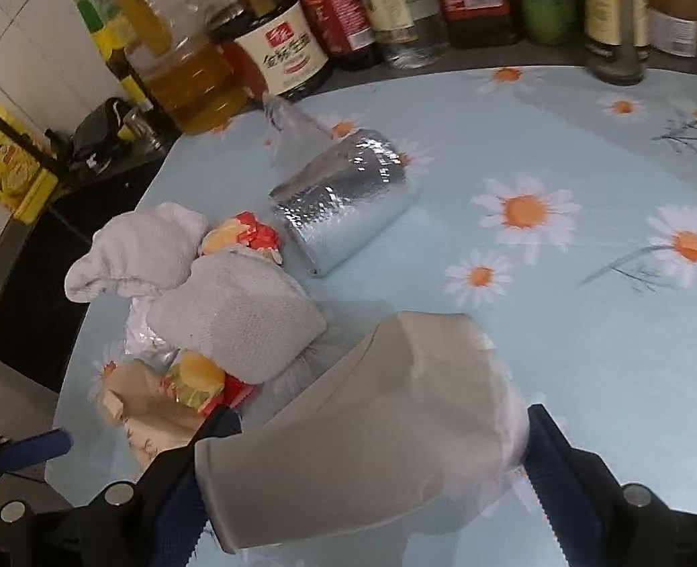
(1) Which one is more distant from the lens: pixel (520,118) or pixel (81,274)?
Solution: pixel (520,118)
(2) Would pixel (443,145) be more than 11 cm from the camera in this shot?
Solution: Yes.
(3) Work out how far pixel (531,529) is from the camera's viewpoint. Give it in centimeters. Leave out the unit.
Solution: 14.5
